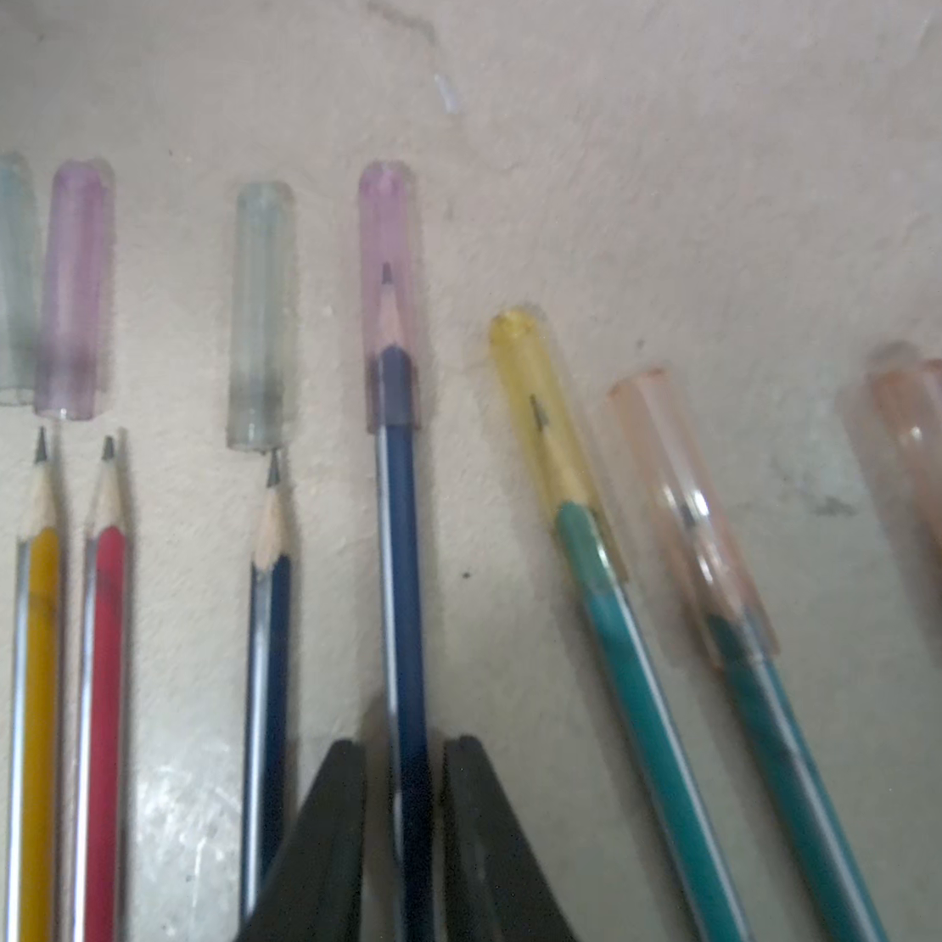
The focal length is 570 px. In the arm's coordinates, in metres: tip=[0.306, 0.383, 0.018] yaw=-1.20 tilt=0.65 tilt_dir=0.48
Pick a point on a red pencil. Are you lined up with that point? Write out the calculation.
Red pencil: pixel (99, 840)
Spot straight below the gripper: (407, 782)
Offset right in the picture ≈ -0.054 m
Offset up in the picture ≈ -0.011 m
Picture right, in the arm's axes = (cos(yaw), sin(yaw)) = (cos(-1.20), sin(-1.20)) = (0.362, -0.932)
Picture up, in the arm's axes = (-sin(yaw), cos(yaw)) = (0.932, 0.362)
Move = offset right × picture right + offset up × picture up = -0.054 × (0.362, -0.932) + (-0.011) × (0.932, 0.362) = (-0.030, 0.046) m
Target = tip + move = (0.306, 0.383) + (-0.030, 0.046) = (0.276, 0.429) m
Distance to move = √((-0.030)² + 0.046²) = 0.055 m
Lined up (within 0.02 m)? 0.055 ≥ 0.02, so no
